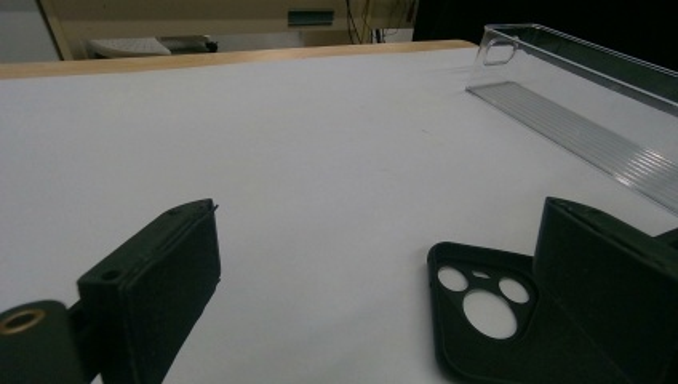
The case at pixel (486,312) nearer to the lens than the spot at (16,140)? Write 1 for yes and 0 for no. 1
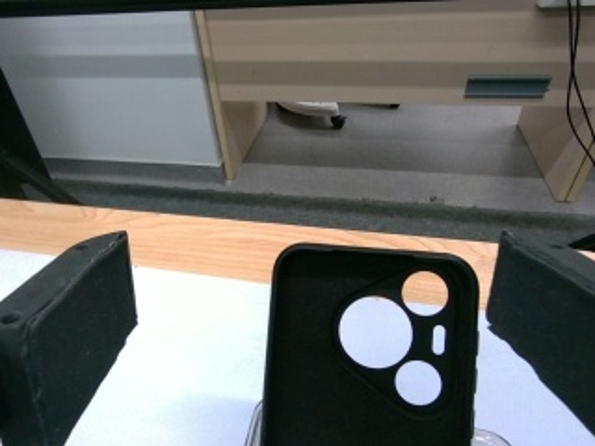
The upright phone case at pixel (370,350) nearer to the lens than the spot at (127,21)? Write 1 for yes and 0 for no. 1
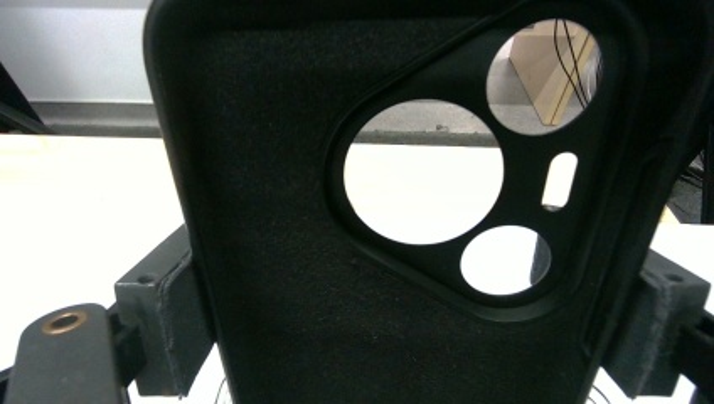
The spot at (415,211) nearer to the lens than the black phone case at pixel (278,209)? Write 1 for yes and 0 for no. 0
